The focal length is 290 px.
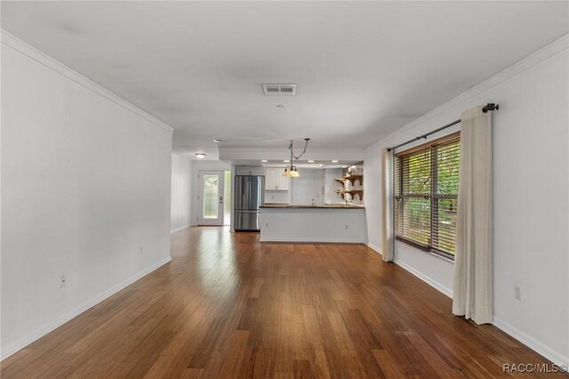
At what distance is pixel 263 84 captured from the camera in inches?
121

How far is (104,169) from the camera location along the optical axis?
3.39m

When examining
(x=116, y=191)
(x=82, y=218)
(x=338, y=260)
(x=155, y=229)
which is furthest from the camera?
(x=338, y=260)

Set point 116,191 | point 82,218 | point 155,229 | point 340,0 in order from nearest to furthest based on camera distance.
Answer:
point 340,0 < point 82,218 < point 116,191 < point 155,229

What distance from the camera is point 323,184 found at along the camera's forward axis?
33.8 ft

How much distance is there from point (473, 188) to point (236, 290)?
2.94 meters

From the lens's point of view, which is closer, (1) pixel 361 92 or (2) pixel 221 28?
(2) pixel 221 28

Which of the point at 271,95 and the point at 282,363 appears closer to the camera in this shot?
the point at 282,363

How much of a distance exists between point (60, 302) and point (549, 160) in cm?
440

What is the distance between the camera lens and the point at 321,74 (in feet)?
9.30

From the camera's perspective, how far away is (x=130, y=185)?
155 inches

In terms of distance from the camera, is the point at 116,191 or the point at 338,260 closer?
the point at 116,191

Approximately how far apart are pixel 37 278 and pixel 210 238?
5.47 metres

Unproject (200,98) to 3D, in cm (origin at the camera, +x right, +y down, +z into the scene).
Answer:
(-103, -112, 358)

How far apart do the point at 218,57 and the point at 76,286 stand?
266cm

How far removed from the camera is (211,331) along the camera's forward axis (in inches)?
104

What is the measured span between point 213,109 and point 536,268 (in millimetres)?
3891

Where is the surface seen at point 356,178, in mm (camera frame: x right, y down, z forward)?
(2021, -314, 8211)

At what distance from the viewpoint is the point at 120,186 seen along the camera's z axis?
12.2ft

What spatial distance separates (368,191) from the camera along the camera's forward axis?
7.11m

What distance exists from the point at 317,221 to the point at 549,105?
5.61 metres

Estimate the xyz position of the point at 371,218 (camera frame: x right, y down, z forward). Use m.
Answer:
(2.06, 0.69, 6.92)

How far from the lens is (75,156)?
9.65 ft
